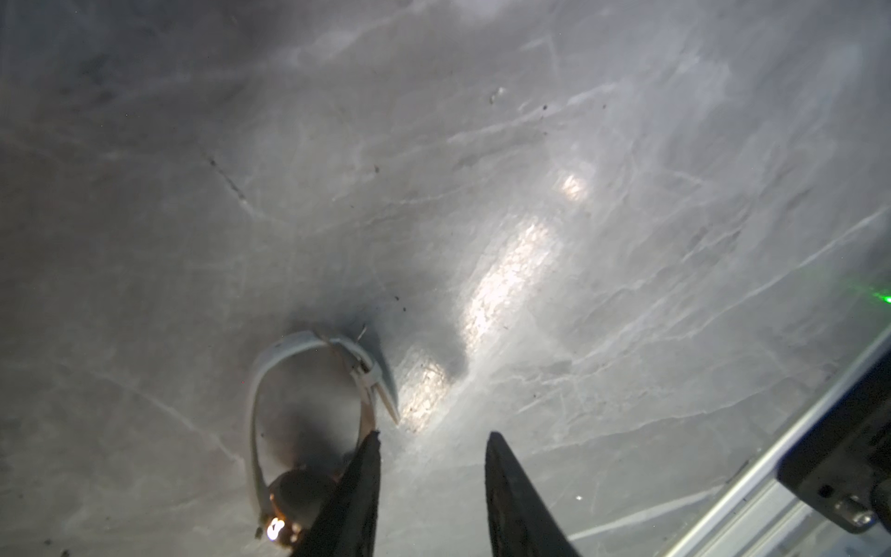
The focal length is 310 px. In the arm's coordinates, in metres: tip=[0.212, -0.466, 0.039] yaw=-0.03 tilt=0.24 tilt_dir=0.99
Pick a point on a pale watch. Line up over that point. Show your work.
Pale watch: pixel (285, 344)
Going straight down, the gripper lands at: (429, 403)
Offset right in the image ~ -0.048 m
Offset up in the image ~ 0.026 m
Image right, in the arm's axes = (cos(yaw), sin(yaw)) = (cos(-0.03), sin(-0.03)) = (1.000, -0.030)
Image up, in the arm's axes = (-sin(yaw), cos(yaw)) = (0.030, 1.000)
Move = offset right * image right + offset up * image up = -0.048 * (1.000, -0.030) + 0.026 * (0.030, 1.000) = (-0.047, 0.027) m
Target = tip + move = (0.212, -0.466) + (-0.047, 0.027) = (0.165, -0.439) m
Distance to move = sqrt((-0.047)**2 + 0.027**2) = 0.054 m
Lined up already (within 0.02 m)? 0.054 >= 0.02, so no
